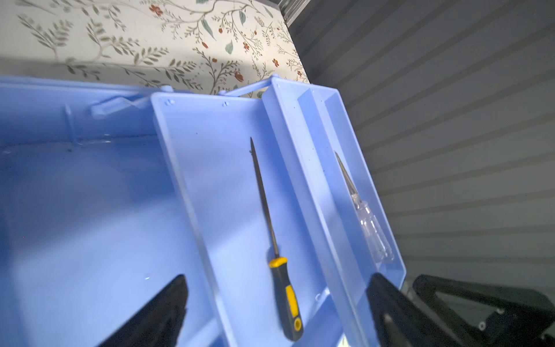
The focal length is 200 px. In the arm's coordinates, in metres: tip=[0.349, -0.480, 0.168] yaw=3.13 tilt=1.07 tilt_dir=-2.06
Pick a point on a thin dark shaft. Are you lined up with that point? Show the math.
Thin dark shaft: pixel (255, 159)
Spot straight below the gripper: (214, 281)
Error right in the image ≈ 0.029 m
Error up in the image ≈ 0.103 m
Image right, in the arm's axes = (cos(yaw), sin(yaw)) = (cos(3.13), sin(3.13)) = (-1.000, 0.012)
Image up, in the arm's axes = (-sin(yaw), cos(yaw)) = (-0.012, -1.000)
Move = error right × image right + error up × image up = 0.029 × (-1.000, 0.012) + 0.103 × (-0.012, -1.000) = (-0.030, -0.103) m
New position = tip + move = (0.349, -0.480) + (-0.030, -0.103) = (0.319, -0.583) m
Length of the move = √((-0.030)² + (-0.103)²) = 0.107 m
Lined up (within 0.02 m)? 0.107 ≥ 0.02, so no
